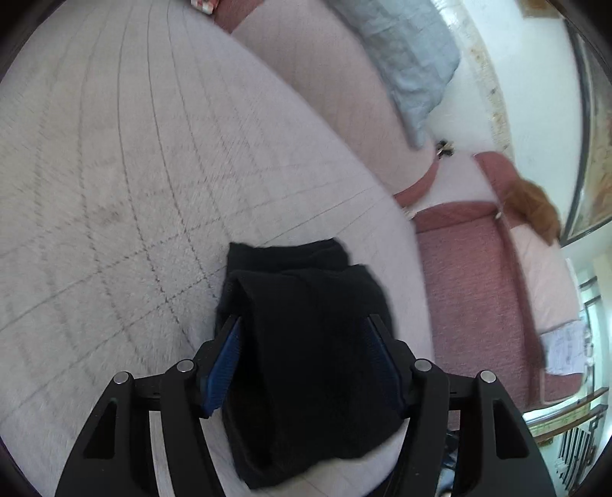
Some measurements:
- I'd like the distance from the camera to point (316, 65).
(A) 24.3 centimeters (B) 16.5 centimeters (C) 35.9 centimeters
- C
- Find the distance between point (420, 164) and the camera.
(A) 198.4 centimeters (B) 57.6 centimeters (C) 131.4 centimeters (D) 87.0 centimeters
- B
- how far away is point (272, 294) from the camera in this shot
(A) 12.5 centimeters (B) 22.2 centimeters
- A
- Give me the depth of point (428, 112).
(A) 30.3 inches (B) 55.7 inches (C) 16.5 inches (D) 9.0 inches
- C
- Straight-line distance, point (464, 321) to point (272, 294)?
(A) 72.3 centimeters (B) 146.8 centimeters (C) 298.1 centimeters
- A
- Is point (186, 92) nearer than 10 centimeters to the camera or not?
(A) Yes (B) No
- B
